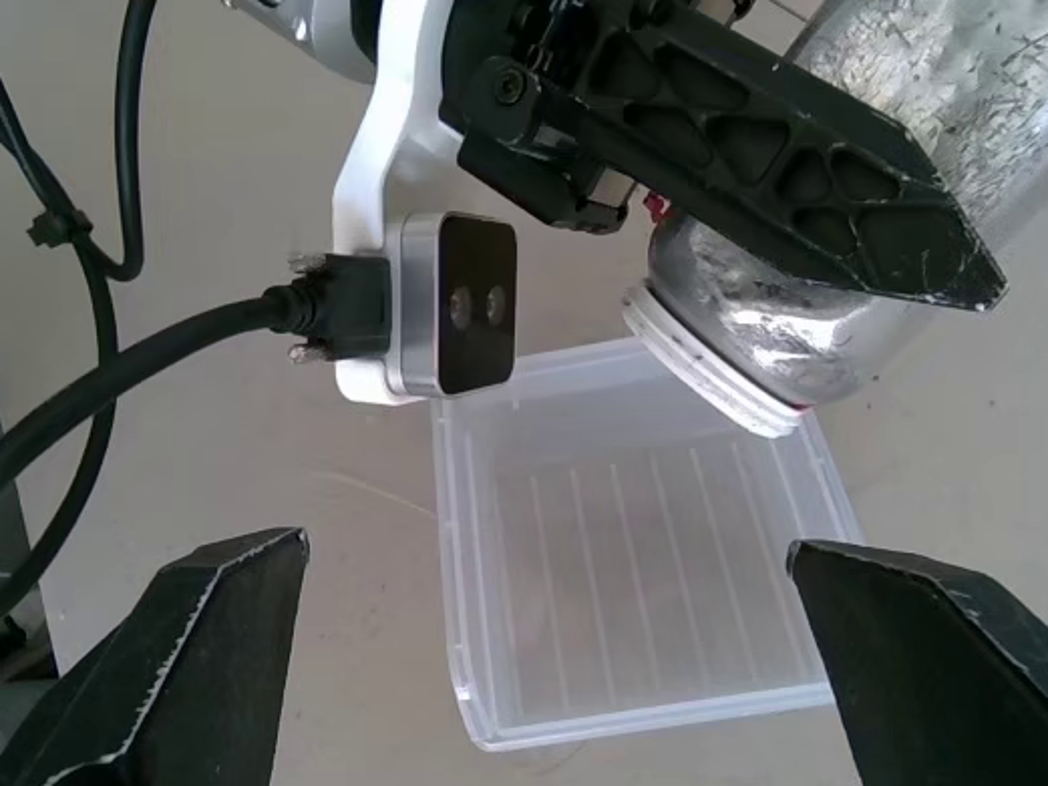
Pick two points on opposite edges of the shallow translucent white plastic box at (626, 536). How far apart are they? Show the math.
Actual size ≈ 12.7 cm
Edge pixels: (442, 563), (850, 504)
Size in pixels = √((850 − 442)² + (563 − 504)²) = 412 px
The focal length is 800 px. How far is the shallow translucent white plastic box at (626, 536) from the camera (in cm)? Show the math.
Distance = focal length × actual size / size in pixels = 800 × 12.7 / 412 = 24.7 cm
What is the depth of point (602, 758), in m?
0.226
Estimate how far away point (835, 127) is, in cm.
11.3
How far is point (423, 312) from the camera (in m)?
0.153
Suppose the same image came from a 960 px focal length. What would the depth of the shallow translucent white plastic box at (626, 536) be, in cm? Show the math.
Distance = focal length × actual size / size in pixels = 960 × 12.7 / 412 = 29.6 cm
